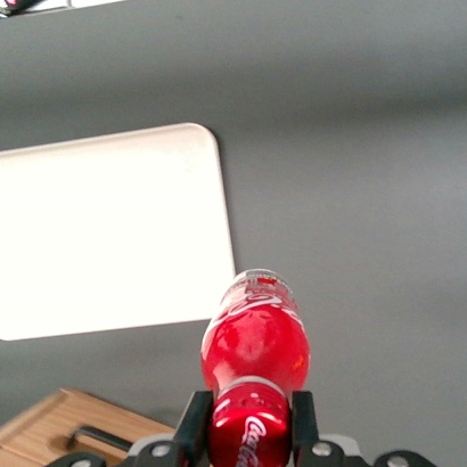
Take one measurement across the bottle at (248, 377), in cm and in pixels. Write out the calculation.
Real size ≈ 4.2 cm
Opposite edges: (204, 377), (305, 377)
Size in pixels = 305 − 204 = 101 px
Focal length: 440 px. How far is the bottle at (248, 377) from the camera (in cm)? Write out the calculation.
Distance = focal length × real size ÷ size in pixels = 440 × 4.2 ÷ 101 = 18.3 cm
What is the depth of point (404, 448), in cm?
62.2
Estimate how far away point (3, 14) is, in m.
0.583
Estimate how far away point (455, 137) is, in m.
0.572
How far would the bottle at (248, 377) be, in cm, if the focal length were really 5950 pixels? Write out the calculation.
Distance = focal length × real size ÷ size in pixels = 5950 × 4.2 ÷ 101 = 247.4 cm
